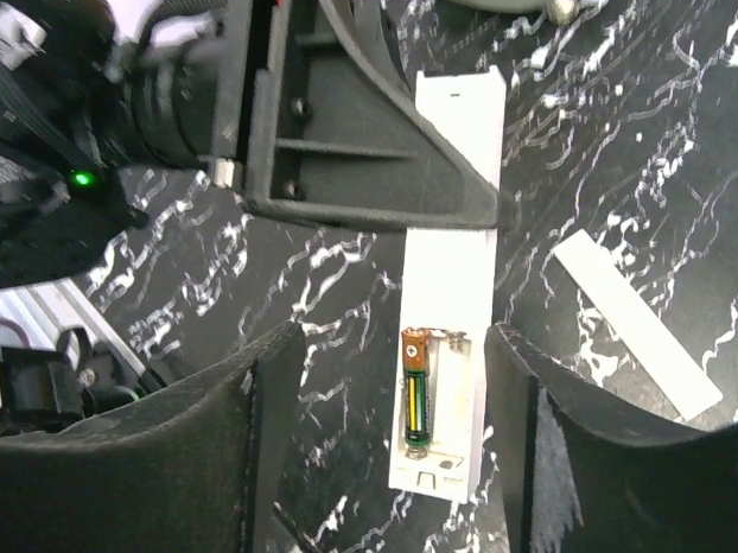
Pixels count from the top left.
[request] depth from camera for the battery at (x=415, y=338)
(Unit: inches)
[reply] I'd estimate 7.0 in.
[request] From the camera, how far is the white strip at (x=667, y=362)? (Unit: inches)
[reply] Approximately 14.0 in.
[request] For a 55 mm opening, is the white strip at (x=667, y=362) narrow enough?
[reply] yes
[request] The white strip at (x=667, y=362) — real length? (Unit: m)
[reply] Around 0.151 m, longest side.
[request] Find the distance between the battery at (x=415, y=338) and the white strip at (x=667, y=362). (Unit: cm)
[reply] The distance is about 25.1 cm.
